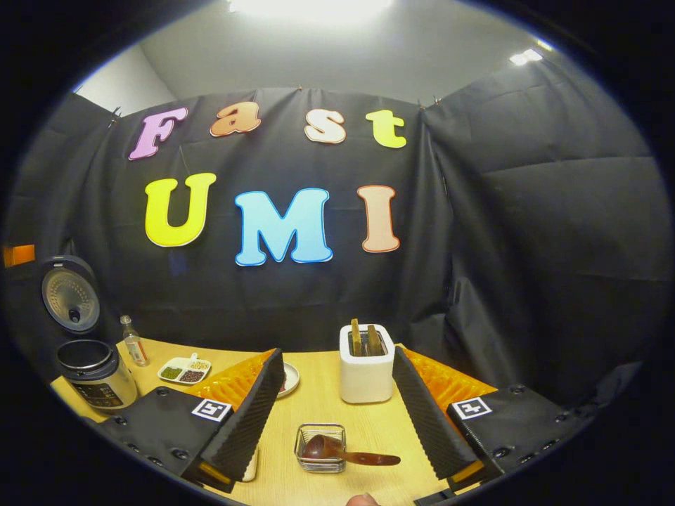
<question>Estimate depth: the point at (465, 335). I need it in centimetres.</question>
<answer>74.4 cm.</answer>
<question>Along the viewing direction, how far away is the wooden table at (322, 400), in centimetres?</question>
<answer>42.9 cm.</answer>
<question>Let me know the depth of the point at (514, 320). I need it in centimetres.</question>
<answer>56.2 cm.</answer>
